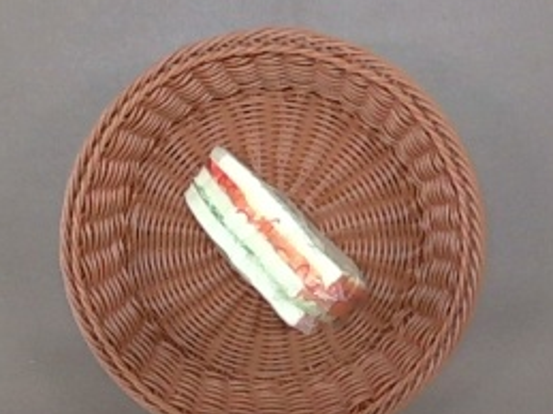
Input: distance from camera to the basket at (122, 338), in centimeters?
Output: 60.1
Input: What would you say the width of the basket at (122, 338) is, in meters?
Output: 0.293
